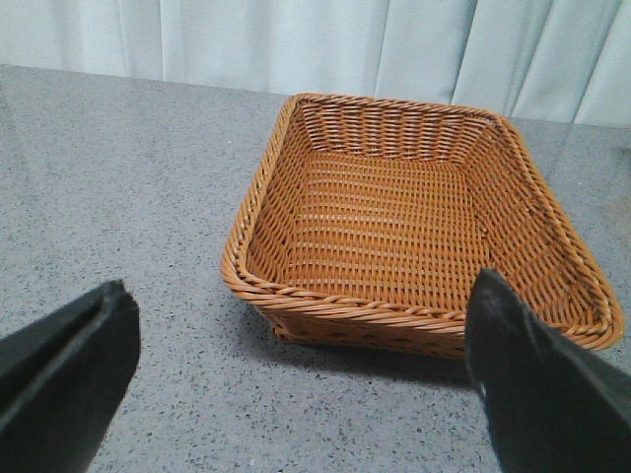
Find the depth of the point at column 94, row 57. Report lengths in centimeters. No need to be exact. 71 cm
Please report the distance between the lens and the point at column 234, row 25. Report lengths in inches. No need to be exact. 27 in
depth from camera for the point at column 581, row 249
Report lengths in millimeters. 335 mm
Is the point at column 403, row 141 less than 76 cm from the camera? Yes
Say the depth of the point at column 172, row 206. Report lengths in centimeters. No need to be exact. 45 cm
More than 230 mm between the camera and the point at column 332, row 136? Yes
